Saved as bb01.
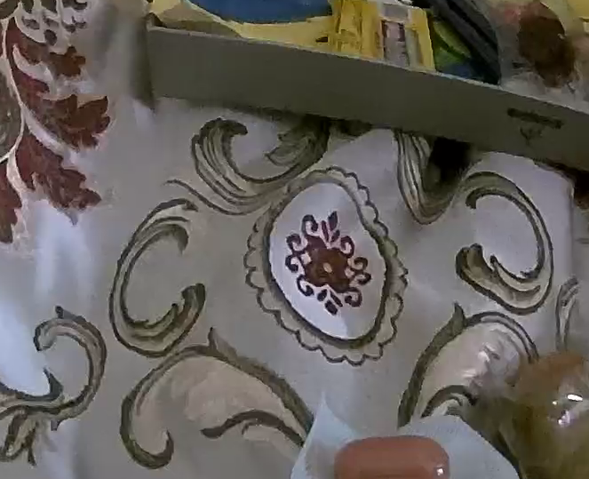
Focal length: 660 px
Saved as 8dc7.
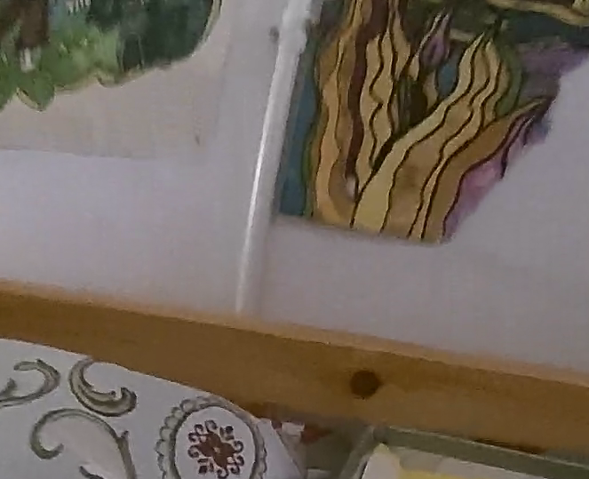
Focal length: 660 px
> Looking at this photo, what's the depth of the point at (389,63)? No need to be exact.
46 cm
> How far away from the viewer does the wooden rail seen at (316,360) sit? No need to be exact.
42 cm
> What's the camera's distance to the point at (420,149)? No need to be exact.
46 cm
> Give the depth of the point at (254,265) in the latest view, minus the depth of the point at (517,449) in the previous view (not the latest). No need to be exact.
28 cm
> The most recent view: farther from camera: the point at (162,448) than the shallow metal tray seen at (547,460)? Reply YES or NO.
NO
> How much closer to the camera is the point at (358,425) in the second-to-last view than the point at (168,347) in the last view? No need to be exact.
23 cm
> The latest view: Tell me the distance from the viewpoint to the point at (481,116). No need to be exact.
45 cm
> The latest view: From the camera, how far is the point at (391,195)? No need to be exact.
47 cm
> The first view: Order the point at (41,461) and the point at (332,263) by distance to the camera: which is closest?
The point at (41,461)
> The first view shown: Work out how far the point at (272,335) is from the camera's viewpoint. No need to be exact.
21 cm
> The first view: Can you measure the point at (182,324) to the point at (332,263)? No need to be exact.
6 cm
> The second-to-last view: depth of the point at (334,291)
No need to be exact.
24 cm
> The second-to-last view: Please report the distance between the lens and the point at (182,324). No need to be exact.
23 cm
